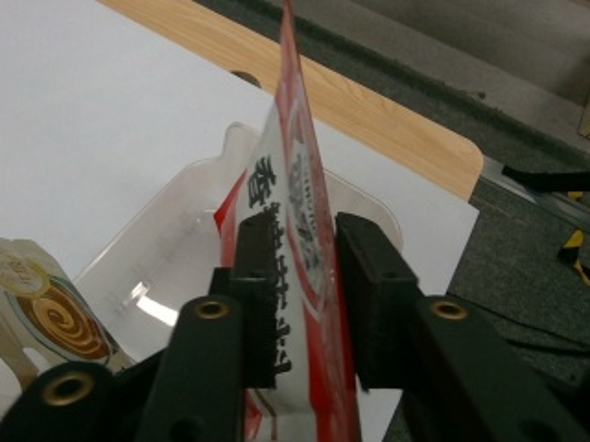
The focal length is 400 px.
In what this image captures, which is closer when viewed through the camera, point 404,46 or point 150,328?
point 150,328

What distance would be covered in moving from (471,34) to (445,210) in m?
1.432

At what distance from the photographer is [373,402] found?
0.255 meters

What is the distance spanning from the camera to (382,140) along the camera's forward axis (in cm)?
39.7

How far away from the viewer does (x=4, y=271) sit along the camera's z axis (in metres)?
0.127

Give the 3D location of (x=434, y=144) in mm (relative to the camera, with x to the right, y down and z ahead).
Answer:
(137, -76, 406)

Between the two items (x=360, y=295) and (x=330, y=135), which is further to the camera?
(x=330, y=135)

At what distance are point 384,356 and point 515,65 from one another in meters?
1.667

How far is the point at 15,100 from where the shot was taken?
1.092 ft

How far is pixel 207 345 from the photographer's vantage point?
60 millimetres

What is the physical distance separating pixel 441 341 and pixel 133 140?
323 millimetres

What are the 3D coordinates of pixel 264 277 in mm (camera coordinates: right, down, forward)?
(-6, 10, 74)

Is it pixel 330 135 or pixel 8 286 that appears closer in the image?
pixel 8 286

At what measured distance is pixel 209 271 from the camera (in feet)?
0.942

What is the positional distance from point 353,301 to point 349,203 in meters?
0.162

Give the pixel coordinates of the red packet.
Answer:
[297, 174]

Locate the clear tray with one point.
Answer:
[185, 229]

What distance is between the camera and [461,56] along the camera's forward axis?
56.34 inches

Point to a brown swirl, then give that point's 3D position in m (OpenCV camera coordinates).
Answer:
(37, 308), at (-0.091, 0.031, 0.135)

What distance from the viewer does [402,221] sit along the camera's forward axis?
0.333m
